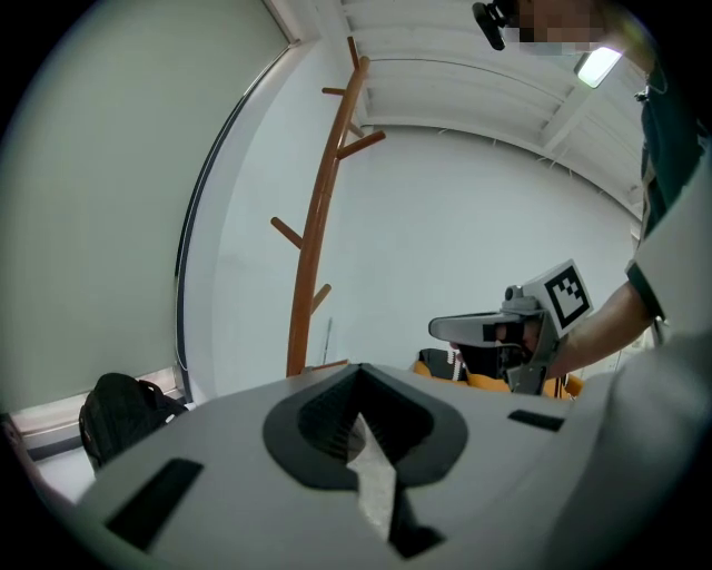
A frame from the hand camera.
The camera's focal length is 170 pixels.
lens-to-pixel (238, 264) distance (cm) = 49.1
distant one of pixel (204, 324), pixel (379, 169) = pixel (379, 169)
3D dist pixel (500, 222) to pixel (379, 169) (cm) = 107.6
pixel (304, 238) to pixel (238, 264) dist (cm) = 39.3
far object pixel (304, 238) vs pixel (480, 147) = pixel (480, 147)
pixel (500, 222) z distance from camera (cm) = 105.5
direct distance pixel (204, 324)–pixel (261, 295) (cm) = 23.6
